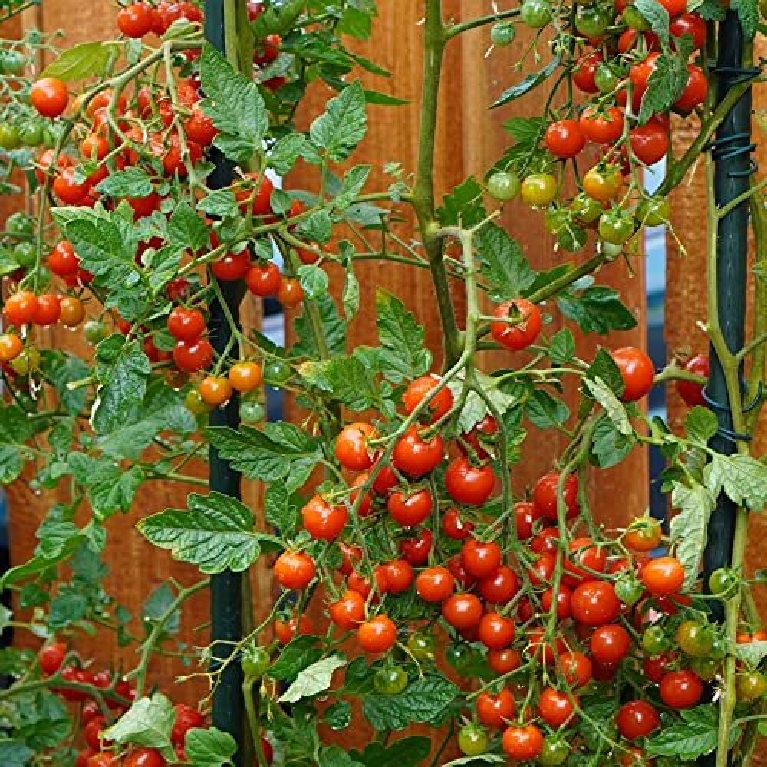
| the green leaf at x=206, y=533 measured width | 0.04 metres |
| the green leaf at x=206, y=533 maximum length | 0.06 metres |
| depth at the ripening tomato at x=516, y=324 | 0.95 metres |
